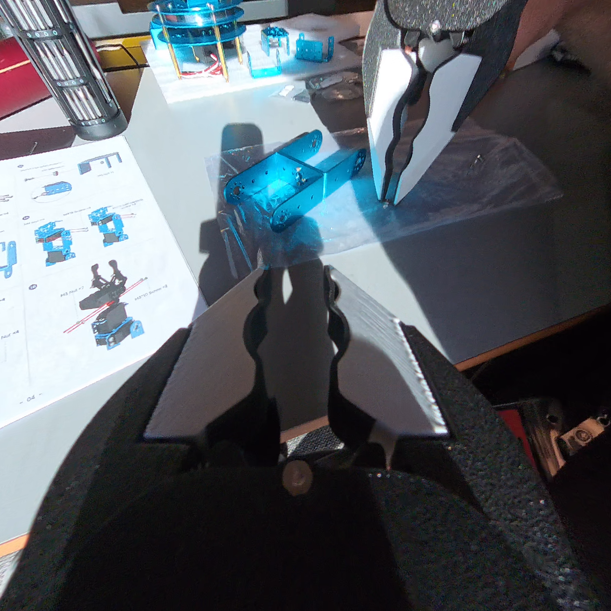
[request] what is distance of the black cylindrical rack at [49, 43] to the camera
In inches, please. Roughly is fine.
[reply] 10 inches
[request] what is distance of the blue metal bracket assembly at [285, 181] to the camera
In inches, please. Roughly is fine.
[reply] 10 inches
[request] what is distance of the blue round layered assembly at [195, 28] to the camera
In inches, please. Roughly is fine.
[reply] 14 inches
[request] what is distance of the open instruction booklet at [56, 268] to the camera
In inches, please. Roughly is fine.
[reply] 8 inches
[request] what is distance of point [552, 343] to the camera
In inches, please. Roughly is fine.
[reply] 8 inches
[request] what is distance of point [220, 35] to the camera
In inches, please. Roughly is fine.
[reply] 14 inches
